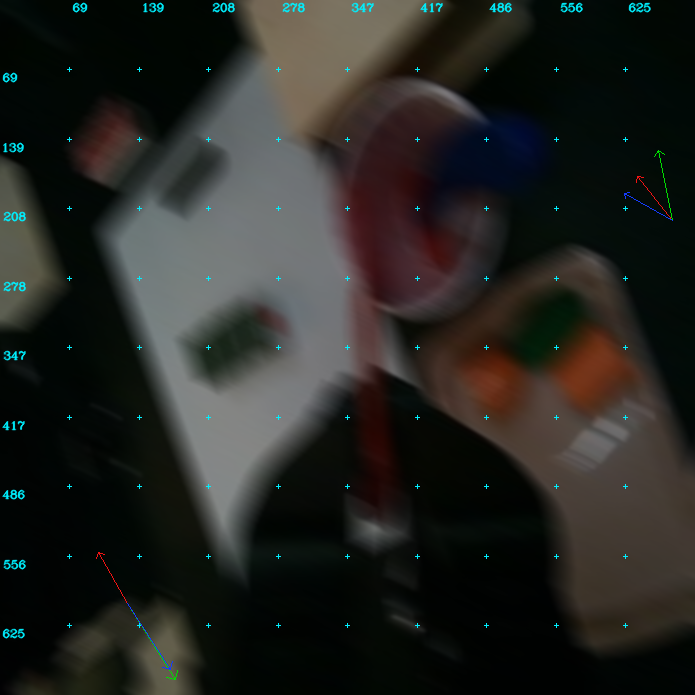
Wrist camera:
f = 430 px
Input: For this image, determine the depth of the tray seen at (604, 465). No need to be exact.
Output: About 32 cm
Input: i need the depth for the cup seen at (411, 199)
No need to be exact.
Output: About 32 cm
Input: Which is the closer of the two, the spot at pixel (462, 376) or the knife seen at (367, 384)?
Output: The knife seen at (367, 384)
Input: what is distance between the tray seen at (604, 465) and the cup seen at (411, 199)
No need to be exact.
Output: About 21 cm
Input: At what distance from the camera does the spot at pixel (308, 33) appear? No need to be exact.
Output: About 27 cm
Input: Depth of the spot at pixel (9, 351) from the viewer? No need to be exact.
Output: About 82 cm
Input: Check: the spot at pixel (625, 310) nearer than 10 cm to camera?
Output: Nope
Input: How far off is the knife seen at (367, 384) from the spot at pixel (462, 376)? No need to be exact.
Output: About 25 cm
